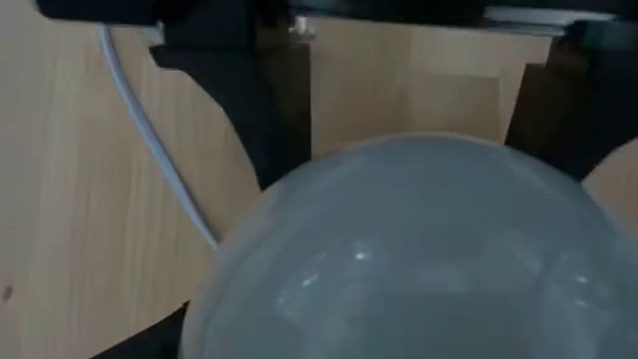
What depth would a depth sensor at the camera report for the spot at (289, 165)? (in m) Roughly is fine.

0.12

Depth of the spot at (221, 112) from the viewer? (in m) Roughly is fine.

0.21

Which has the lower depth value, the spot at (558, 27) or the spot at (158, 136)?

spot at (558, 27)

